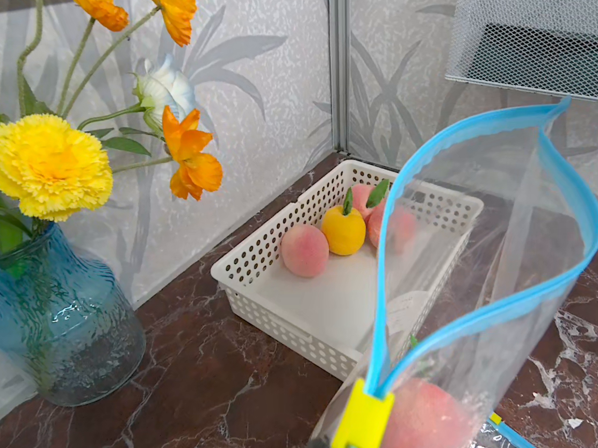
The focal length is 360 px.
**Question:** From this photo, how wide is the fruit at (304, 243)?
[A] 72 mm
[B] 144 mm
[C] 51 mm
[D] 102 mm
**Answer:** A

